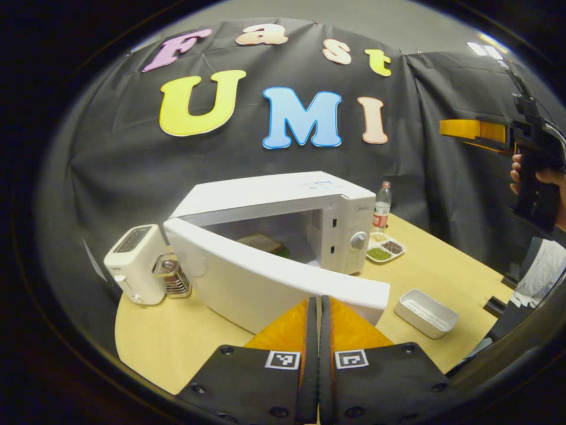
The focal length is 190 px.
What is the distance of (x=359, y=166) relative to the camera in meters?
0.855

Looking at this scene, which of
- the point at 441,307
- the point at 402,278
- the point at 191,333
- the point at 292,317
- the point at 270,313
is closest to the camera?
the point at 292,317

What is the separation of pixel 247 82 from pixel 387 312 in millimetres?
984

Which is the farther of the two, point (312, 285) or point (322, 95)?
point (322, 95)

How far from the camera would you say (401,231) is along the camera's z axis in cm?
66.7

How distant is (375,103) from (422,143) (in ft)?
1.460

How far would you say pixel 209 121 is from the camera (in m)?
0.598

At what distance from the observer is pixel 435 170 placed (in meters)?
0.825

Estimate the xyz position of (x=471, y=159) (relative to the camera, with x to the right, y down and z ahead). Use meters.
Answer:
(0.966, -0.341, 0.574)

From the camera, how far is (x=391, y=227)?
2.307 feet

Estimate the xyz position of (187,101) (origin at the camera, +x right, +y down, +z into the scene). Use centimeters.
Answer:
(-39.4, -47.8, 53.6)

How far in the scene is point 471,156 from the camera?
1.863 feet

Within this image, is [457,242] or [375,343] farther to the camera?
[457,242]

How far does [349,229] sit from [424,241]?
0.444m

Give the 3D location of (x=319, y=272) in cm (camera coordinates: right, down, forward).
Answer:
(3.2, 6.2, 16.2)

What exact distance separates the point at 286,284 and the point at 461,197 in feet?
3.679

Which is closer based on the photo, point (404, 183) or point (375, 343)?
point (375, 343)

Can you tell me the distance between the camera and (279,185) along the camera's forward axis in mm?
476

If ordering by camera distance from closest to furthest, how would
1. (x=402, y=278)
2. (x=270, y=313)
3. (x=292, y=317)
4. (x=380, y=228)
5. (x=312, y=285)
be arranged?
(x=292, y=317) < (x=312, y=285) < (x=270, y=313) < (x=402, y=278) < (x=380, y=228)

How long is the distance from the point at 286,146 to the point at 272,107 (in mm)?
200

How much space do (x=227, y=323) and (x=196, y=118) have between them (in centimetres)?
74.4

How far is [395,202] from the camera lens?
3.125ft

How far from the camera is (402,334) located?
259 millimetres
